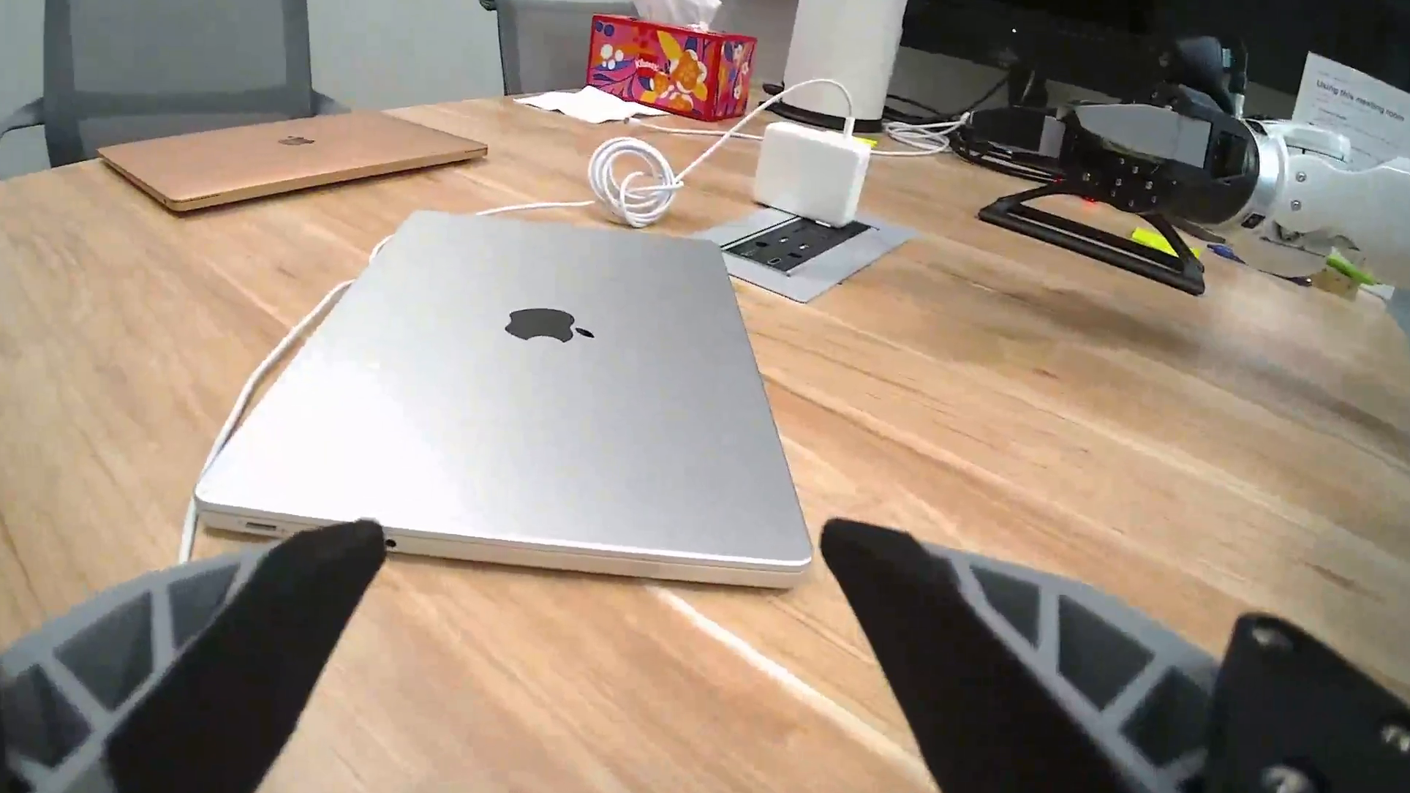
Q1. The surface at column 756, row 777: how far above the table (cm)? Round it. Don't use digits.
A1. Zero centimetres.

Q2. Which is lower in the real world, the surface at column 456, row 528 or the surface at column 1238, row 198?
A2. The surface at column 456, row 528.

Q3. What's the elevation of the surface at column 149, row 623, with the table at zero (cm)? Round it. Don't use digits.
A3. Twelve centimetres.

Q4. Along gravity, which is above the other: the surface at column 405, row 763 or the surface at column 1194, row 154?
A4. The surface at column 1194, row 154.

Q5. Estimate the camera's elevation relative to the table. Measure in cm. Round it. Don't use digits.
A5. Nineteen centimetres.

